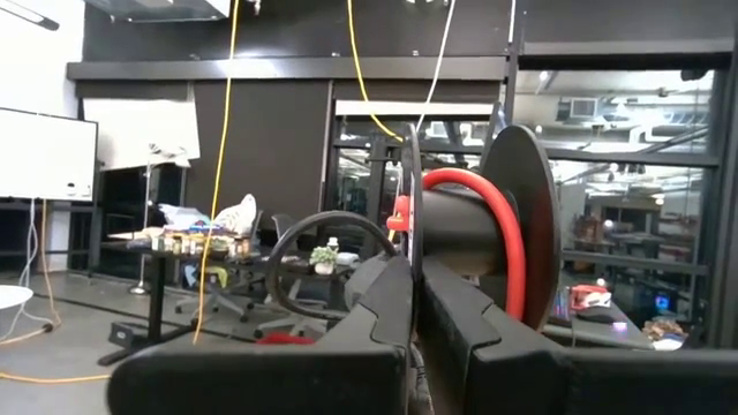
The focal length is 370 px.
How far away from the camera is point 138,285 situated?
434.4 cm

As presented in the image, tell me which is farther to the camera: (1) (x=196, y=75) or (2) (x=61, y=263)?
(2) (x=61, y=263)

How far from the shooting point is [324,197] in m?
3.622

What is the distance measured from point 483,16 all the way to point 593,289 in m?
3.176

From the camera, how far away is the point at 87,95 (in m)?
4.279

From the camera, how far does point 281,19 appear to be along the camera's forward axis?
377.3cm

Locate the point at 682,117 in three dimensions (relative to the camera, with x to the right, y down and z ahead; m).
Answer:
(2.781, -0.847, 3.314)

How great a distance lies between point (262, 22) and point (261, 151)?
4.521 feet

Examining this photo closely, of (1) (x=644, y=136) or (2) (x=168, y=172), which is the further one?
(2) (x=168, y=172)

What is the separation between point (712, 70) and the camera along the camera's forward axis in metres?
3.231

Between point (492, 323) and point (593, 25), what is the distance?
13.522ft

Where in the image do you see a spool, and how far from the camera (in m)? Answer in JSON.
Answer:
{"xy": [484, 238], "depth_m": 0.125}

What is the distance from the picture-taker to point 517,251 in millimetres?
117

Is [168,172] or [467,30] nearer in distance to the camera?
[467,30]

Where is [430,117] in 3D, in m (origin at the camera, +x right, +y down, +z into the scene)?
(0.564, -0.912, 3.609)

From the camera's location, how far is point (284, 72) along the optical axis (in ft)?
12.279

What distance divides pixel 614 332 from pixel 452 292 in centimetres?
106.2

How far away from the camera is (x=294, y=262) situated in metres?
2.169
